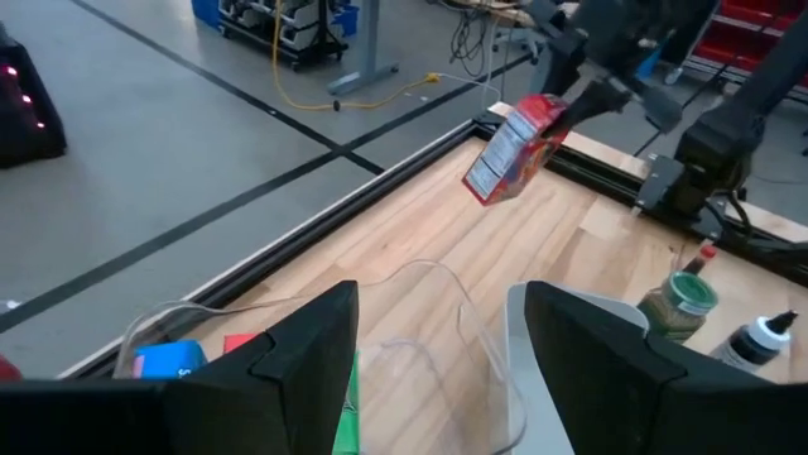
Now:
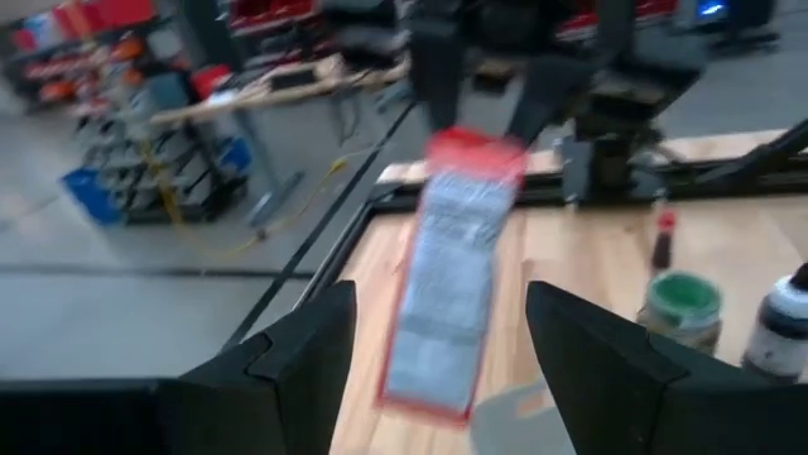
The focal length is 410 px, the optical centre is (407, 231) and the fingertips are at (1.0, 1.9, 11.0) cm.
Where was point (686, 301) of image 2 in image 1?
[693, 292]
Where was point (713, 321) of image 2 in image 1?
[702, 315]
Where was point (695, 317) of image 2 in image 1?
[692, 304]
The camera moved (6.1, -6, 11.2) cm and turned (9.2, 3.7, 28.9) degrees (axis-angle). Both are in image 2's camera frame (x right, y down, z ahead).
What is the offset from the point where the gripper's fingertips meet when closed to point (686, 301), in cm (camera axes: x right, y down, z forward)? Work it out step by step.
Same point in image 1: (693, 292)
Lens distortion: small
With the camera's turn undone = (693, 292) rotated by (-9.2, -3.7, -28.9) degrees = (668, 217)
Parallax in y = 217 - 301 = -84 px
Pixels from centre = 217 - 231 = -14 px
Depth = (focal length * move down - pixels from centre * move ahead) / parallax = (410 * (-6) - (-14) * 11.2) / (-84) = (-2460 - (-156.8)) / (-84) = -2303.2 / (-84) = 27.4 cm
Right of the camera: about 18.9 cm
Down from the camera: about 4.8 cm
Offset = (right, down, depth) - fingertips = (18.9, 4.8, 27.4) - (1.0, 1.9, 11.0) = (17.9, 2.9, 16.4) cm
Between the fingers? no
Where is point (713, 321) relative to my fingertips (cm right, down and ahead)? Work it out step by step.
Same point in image 1: (702, 315)
Lens distortion: small
With the camera's turn undone = (702, 315) rotated by (-9.2, -3.7, -28.9) degrees = (688, 232)
Parallax in y = 232 - 321 = -89 px
Pixels from centre = 232 - 231 = 1 px
Depth = (focal length * move down - pixels from centre * move ahead) / parallax = (410 * (-6) - 1 * 11.2) / (-89) = (-2460 - 11.2) / (-89) = -2471.2 / (-89) = 27.8 cm
Right of the camera: about 21.1 cm
Down from the camera: about 6.2 cm
Offset = (right, down, depth) - fingertips = (21.1, 6.2, 27.8) - (1.0, 1.9, 11.0) = (20.1, 4.3, 16.8) cm
Between the fingers? no
